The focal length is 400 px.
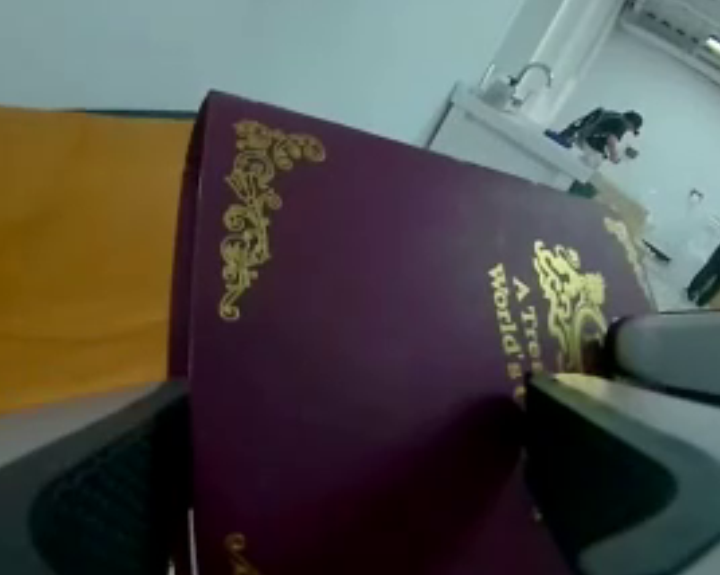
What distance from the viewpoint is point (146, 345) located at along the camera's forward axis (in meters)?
0.372

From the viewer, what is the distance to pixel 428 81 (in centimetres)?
101.3

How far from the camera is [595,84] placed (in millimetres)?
4379

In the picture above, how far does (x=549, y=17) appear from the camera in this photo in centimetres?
211.9

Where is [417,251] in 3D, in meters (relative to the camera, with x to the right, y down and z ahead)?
(0.016, -0.010, 0.114)

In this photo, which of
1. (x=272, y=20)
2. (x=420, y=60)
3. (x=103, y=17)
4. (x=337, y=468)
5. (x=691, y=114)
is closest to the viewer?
(x=337, y=468)

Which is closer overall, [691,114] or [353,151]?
[353,151]

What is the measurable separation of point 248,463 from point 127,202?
0.989ft

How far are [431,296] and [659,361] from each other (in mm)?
98

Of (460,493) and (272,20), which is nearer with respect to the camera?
(460,493)

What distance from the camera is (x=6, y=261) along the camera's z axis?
23.8cm

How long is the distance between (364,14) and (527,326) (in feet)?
2.369

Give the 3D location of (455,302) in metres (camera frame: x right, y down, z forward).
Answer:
(0.027, 0.005, 0.116)

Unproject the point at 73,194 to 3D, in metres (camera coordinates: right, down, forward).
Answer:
(-0.221, -0.062, 0.270)

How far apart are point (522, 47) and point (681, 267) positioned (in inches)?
171.53

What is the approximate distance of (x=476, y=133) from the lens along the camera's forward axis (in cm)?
120.1

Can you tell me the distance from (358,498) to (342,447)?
0.013 m

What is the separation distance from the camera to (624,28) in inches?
153.72

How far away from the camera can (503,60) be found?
1.948m

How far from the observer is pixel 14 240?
0.238 meters

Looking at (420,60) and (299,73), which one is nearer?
(299,73)

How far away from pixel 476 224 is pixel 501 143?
120.9 cm

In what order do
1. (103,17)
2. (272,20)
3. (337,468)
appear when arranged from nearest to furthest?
(337,468), (103,17), (272,20)
